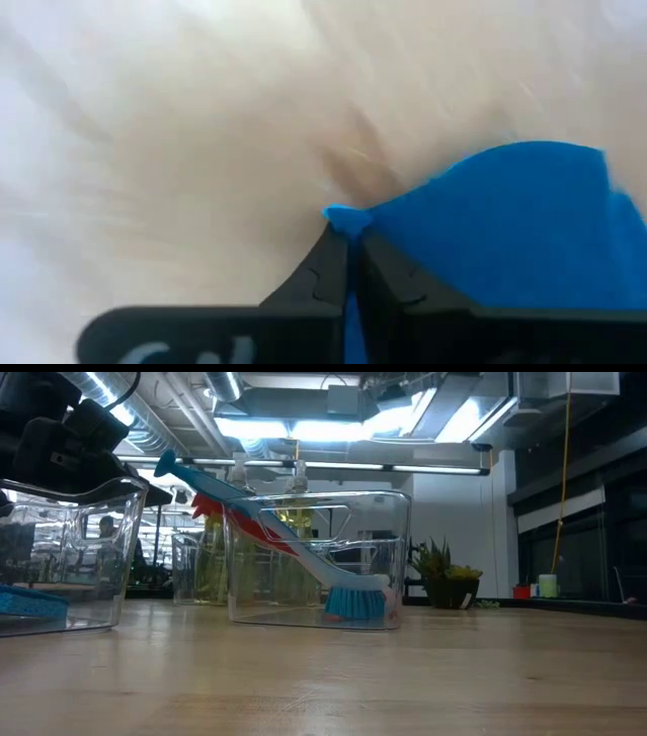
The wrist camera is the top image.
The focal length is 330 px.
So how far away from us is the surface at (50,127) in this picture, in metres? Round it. 0.09 metres
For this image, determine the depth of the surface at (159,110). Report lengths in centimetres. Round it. 9 centimetres
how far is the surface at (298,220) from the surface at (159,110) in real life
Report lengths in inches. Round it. 2 inches
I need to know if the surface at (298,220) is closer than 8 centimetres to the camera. No
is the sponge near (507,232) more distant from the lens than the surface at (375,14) Yes
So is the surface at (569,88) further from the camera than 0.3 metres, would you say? No
